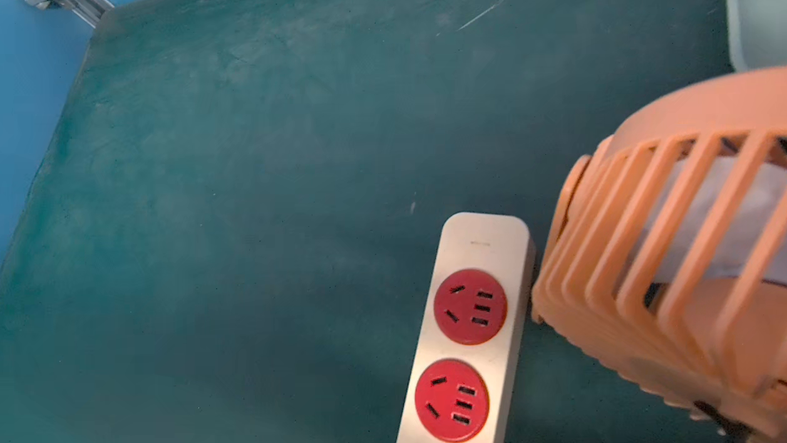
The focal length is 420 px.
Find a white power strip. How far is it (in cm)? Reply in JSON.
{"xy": [474, 314], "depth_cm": 21.5}
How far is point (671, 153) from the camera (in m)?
0.113
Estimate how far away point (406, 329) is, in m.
0.261
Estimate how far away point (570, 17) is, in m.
0.266
